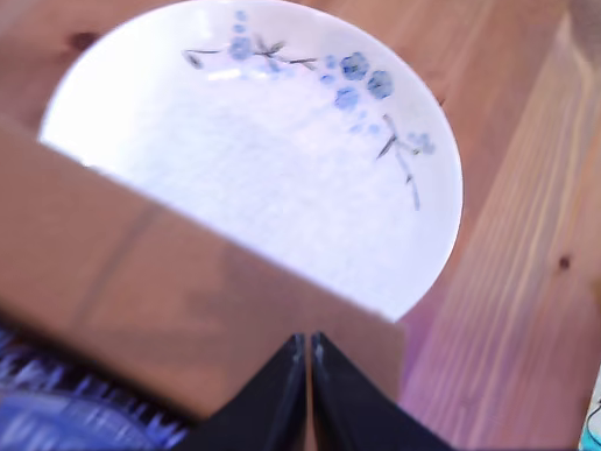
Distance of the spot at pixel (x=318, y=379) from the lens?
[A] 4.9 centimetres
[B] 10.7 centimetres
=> [B] 10.7 centimetres
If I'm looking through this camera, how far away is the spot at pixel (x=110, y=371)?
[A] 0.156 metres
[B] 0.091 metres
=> [A] 0.156 metres
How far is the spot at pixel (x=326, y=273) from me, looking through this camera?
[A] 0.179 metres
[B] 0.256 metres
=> [B] 0.256 metres
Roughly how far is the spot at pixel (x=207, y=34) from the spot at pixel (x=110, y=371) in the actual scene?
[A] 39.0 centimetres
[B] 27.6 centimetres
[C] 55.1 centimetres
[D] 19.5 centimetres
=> [D] 19.5 centimetres
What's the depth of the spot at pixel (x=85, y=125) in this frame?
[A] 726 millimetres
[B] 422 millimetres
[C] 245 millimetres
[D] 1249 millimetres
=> [C] 245 millimetres
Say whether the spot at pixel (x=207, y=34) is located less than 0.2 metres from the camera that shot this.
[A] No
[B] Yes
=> [A] No
